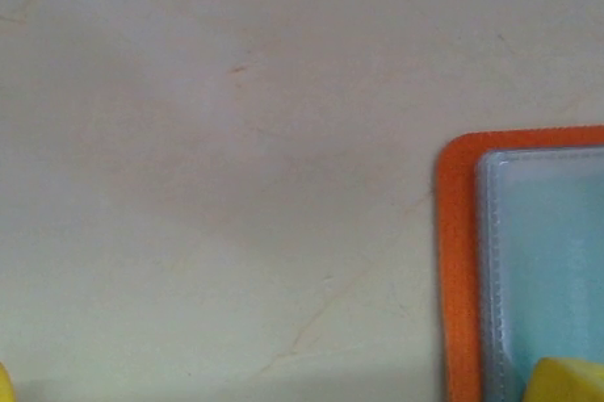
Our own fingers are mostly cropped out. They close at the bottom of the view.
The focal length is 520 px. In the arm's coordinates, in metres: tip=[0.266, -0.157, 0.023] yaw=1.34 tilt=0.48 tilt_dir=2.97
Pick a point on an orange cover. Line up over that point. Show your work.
Orange cover: pixel (462, 154)
Spot straight below the gripper: (270, 369)
Gap right in the picture ≈ 0.037 m
Gap up in the picture ≈ 0.042 m
Picture right, in the arm's axes = (cos(yaw), sin(yaw)) = (cos(1.34), sin(1.34)) = (0.229, 0.973)
Picture up, in the arm's axes = (-sin(yaw), cos(yaw)) = (-0.973, 0.229)
Move = gap right * picture right + gap up * picture up = 0.037 * (0.229, 0.973) + 0.042 * (-0.973, 0.229) = (-0.032, 0.046) m
Target = tip + move = (0.266, -0.157) + (-0.032, 0.046) = (0.234, -0.111) m
Length of the move = sqrt((-0.032)^2 + 0.046^2) = 0.056 m
Already lined up (within 0.02 m)? 0.056 >= 0.02, so no
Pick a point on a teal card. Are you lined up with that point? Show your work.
Teal card: pixel (579, 223)
Spot straight below the gripper: (270, 369)
Gap right in the picture ≈ 0.058 m
Gap up in the picture ≈ 0.028 m
Picture right, in the arm's axes = (cos(yaw), sin(yaw)) = (cos(1.34), sin(1.34)) = (0.229, 0.973)
Picture up, in the arm's axes = (-sin(yaw), cos(yaw)) = (-0.973, 0.229)
Move = gap right * picture right + gap up * picture up = 0.058 * (0.229, 0.973) + 0.028 * (-0.973, 0.229) = (-0.014, 0.063) m
Target = tip + move = (0.266, -0.157) + (-0.014, 0.063) = (0.252, -0.094) m
Length of the move = sqrt((-0.014)^2 + 0.063^2) = 0.065 m
Lined up (within 0.02 m)? 0.065 >= 0.02, so no
